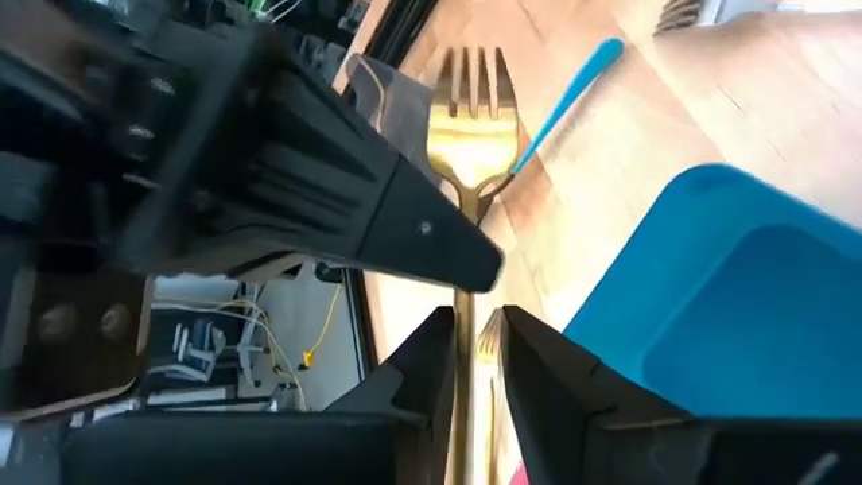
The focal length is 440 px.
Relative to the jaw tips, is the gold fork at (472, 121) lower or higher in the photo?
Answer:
higher
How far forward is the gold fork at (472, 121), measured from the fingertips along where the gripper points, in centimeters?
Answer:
2.9 centimeters
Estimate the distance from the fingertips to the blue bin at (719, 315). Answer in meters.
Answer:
0.165 meters
